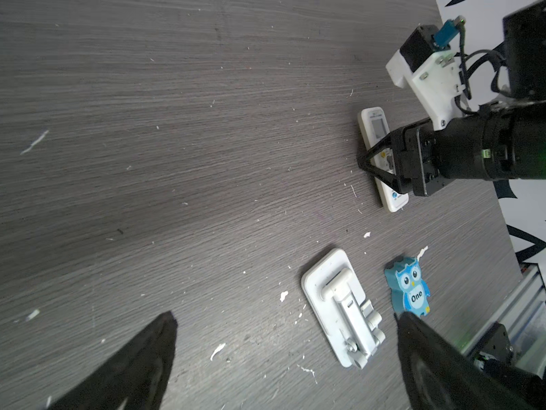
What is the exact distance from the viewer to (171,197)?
0.213 metres

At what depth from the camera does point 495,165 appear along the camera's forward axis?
0.183m

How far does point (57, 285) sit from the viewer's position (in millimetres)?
178

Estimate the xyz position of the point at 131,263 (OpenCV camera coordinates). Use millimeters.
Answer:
(-116, 44, 197)

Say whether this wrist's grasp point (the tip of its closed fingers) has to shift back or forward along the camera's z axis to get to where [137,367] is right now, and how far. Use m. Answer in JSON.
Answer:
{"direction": "back", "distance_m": 0.020}

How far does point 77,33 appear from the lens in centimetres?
19.9

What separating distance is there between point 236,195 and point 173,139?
0.077 meters

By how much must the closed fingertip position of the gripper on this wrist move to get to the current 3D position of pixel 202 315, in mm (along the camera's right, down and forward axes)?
(-66, 45, 117)

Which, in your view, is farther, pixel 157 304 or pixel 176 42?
pixel 176 42

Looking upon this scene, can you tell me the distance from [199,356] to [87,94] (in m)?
0.230

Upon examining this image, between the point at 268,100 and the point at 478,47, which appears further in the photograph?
the point at 478,47

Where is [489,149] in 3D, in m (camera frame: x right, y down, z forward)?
(0.184, -0.044, 0.183)

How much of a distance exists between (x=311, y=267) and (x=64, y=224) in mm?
221

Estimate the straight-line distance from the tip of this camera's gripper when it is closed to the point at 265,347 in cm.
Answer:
16.0

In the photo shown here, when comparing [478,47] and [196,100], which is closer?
[196,100]

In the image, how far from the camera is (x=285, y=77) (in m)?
0.279

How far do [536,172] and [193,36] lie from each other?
33.1 centimetres

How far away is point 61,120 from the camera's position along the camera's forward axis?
189 mm

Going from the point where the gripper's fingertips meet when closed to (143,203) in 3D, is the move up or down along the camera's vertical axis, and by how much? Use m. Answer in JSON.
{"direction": "up", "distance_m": 0.049}

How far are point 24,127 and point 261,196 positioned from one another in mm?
194

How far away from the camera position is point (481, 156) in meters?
0.189

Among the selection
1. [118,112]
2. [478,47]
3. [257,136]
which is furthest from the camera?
[478,47]

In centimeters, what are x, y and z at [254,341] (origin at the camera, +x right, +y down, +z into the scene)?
(-1.7, 12.3, 22.8)

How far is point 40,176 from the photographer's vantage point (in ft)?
0.592

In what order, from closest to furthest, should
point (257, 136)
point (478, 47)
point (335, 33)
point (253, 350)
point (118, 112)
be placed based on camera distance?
point (118, 112)
point (253, 350)
point (257, 136)
point (335, 33)
point (478, 47)

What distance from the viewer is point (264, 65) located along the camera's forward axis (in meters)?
0.270

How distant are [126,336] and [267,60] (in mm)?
293
